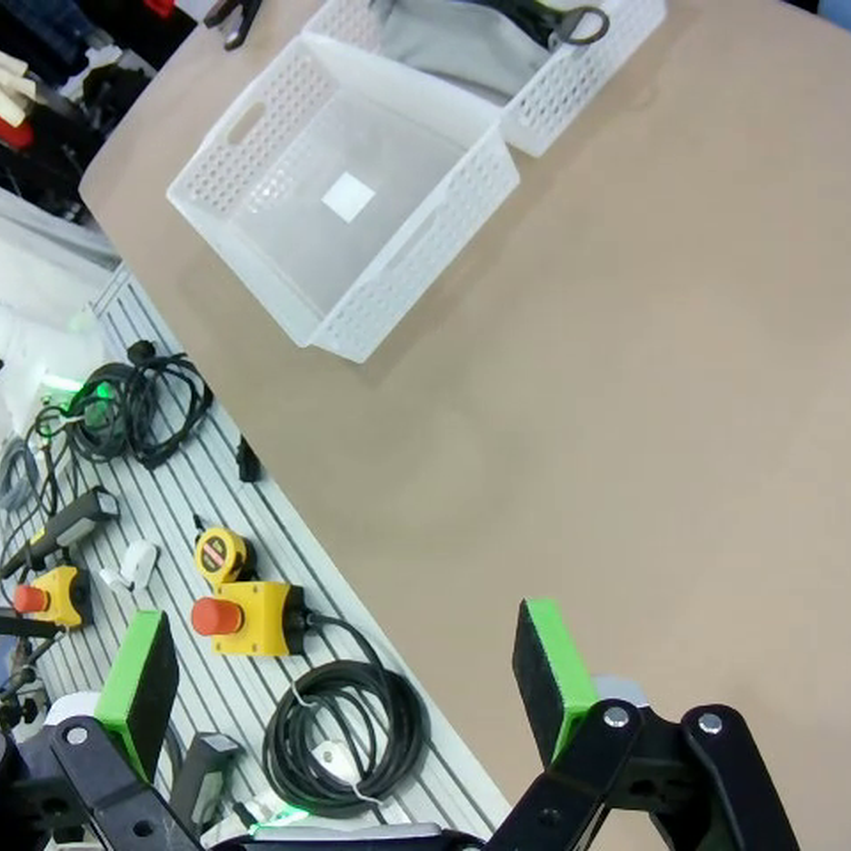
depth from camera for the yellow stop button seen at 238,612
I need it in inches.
23.8 in
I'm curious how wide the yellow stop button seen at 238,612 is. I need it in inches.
2.8 in
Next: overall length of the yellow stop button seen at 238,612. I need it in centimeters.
11.0 cm
